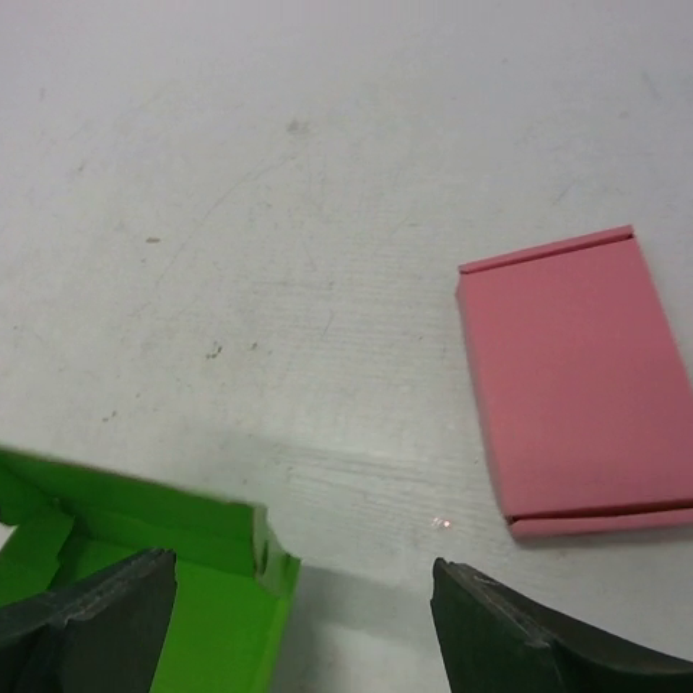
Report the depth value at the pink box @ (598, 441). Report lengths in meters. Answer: 0.222 meters.
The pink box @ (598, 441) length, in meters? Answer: 0.126 meters.
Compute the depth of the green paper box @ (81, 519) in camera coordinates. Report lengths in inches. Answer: 10.6 inches.
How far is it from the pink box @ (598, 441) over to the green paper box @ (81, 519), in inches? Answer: 9.1 inches.
